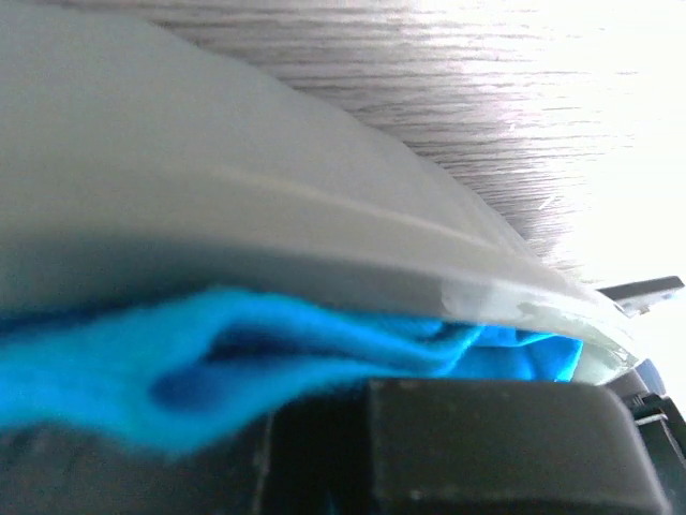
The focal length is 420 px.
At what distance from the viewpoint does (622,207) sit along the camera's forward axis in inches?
7.29

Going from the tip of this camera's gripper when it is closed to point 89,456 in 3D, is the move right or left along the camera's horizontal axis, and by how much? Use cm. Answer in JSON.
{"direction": "left", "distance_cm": 1.6}

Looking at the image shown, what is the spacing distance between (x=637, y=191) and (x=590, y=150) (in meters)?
0.06

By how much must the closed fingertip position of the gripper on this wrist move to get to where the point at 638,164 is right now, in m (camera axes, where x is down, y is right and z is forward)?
(-0.052, 0.112, 0.006)

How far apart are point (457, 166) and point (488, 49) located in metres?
0.04

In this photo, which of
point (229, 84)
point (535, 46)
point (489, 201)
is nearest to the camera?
point (229, 84)

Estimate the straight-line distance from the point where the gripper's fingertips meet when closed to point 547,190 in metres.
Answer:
0.09

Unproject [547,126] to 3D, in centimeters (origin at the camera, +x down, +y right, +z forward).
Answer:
(-3.8, 5.9, 12.1)

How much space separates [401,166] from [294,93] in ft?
0.10

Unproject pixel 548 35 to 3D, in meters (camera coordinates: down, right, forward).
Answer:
(-0.049, 0.045, 0.093)

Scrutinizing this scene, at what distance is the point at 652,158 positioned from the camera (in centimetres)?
15.4

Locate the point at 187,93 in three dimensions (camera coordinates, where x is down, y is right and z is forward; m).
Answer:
(-0.027, -0.026, 0.068)

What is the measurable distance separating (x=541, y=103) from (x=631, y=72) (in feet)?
0.08

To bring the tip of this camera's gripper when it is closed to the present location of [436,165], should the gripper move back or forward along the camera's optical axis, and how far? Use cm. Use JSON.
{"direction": "back", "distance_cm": 2.9}

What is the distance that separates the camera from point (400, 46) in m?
0.09

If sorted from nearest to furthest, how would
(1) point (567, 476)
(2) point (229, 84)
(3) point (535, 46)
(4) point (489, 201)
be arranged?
(1) point (567, 476) < (2) point (229, 84) < (3) point (535, 46) < (4) point (489, 201)

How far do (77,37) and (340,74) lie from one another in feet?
0.15

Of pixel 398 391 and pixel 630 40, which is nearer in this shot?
pixel 398 391

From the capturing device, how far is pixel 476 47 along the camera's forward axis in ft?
0.30

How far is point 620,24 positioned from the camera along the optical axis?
0.10m

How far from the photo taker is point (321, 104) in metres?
0.09

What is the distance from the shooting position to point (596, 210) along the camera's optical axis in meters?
0.18

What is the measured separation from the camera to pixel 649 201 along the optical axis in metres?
0.19

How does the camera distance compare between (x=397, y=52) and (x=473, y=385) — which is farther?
(x=397, y=52)

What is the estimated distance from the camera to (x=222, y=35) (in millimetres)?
73
